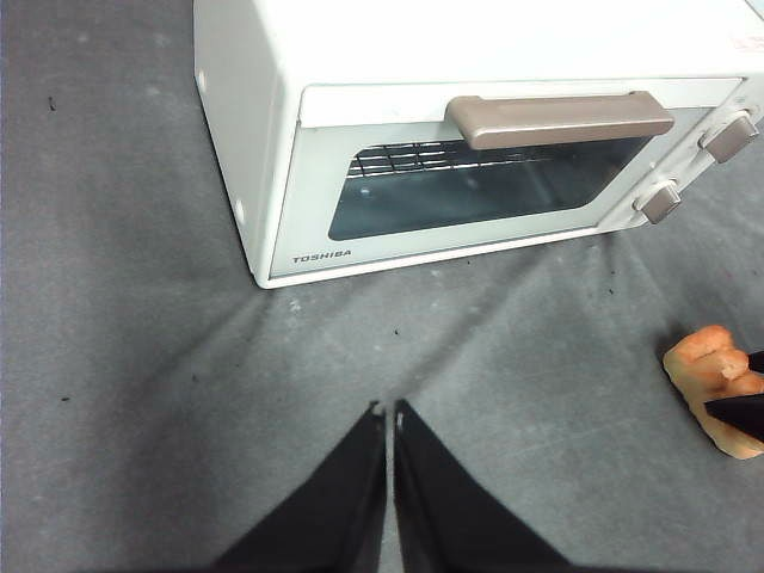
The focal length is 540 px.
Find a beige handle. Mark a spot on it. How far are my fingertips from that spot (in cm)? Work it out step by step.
Where the fingertips would meet: at (390, 396), depth ~ 13.3 cm
Beige handle: at (560, 119), depth ~ 27.6 cm
Ahead = object depth - fingertip depth = 27.6 - 13.3 = 14.3 cm
Right of the fingertips ~ 8.6 cm
Down from the fingertips ~ -11.2 cm
Distance = sqrt(ahead**2 + right**2 + down**2) = sqrt(14.3**2 + 8.6**2 + (-11.2)**2) = 20.1 cm
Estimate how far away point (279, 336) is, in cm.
38.1
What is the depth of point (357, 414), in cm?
36.7
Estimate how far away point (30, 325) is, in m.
0.34
